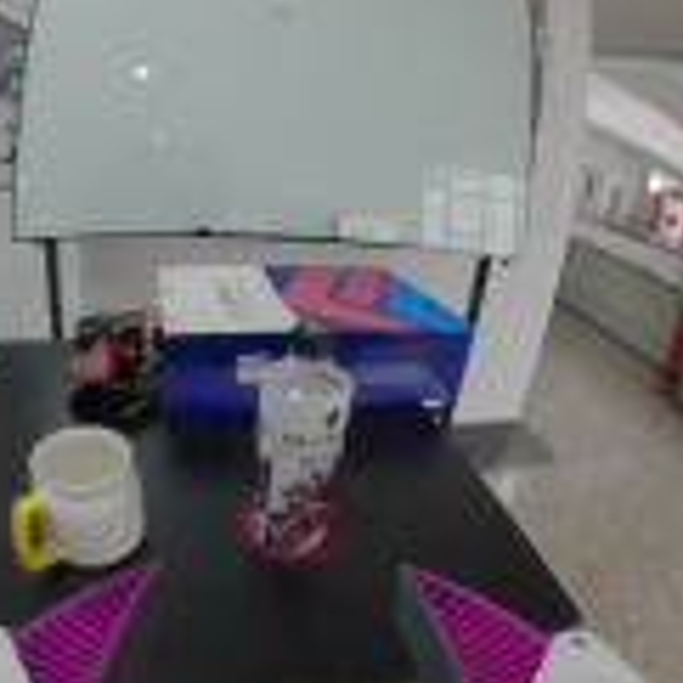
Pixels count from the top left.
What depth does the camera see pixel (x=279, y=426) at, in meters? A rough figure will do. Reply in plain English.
In camera coordinates, pixel (x=279, y=426) has a depth of 0.34 m.

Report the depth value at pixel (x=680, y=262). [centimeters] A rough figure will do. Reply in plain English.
The estimated depth of pixel (x=680, y=262) from the camera is 390 cm.

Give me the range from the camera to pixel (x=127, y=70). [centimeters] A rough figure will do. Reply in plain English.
Seen from the camera, pixel (x=127, y=70) lies at a depth of 83 cm.

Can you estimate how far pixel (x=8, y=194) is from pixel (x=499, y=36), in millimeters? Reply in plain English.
Between pixel (x=499, y=36) and pixel (x=8, y=194), the distance is 1430 mm.

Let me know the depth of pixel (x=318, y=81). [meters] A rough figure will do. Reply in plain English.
From the lens, pixel (x=318, y=81) is about 0.96 m away.

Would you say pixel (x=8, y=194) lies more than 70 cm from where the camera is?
Yes

